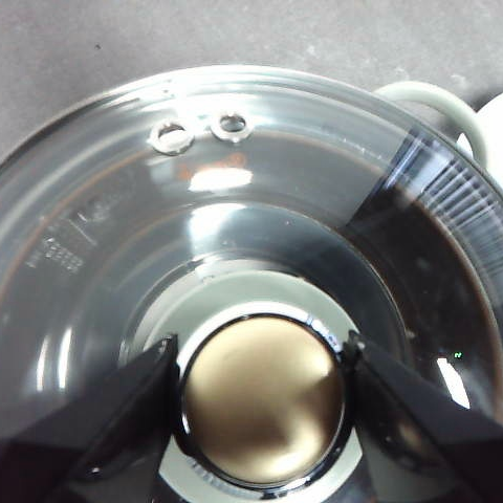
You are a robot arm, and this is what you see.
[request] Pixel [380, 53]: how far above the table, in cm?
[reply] roughly 0.0 cm
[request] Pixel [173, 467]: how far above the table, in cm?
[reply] roughly 19.6 cm
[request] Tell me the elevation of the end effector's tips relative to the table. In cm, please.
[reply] roughly 18.5 cm
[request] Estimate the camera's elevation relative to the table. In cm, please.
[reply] roughly 32.0 cm
